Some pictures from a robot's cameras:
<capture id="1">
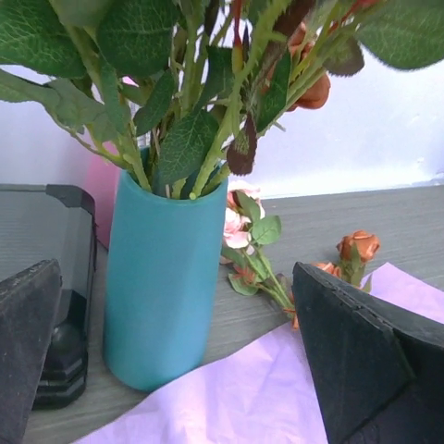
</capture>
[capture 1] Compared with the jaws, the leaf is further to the left in the image.
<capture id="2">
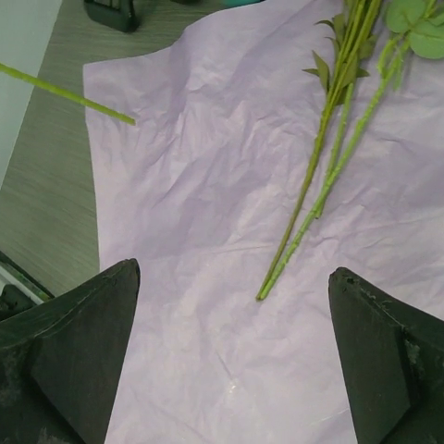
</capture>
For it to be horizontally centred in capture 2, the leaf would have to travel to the left.
